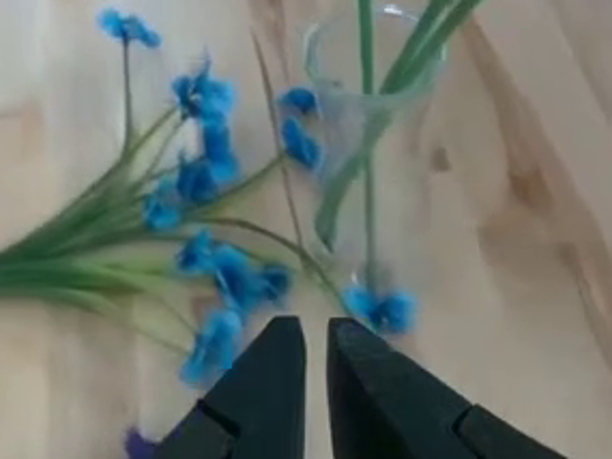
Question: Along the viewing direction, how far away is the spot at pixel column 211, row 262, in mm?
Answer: about 329 millimetres

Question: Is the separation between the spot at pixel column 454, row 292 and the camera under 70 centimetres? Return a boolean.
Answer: true

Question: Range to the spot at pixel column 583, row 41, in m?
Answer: about 0.41 metres

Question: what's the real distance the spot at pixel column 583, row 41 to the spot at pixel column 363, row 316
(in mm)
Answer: about 216 millimetres

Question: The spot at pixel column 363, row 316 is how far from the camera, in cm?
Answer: about 32 centimetres

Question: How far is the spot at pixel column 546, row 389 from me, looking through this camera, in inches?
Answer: about 12 inches

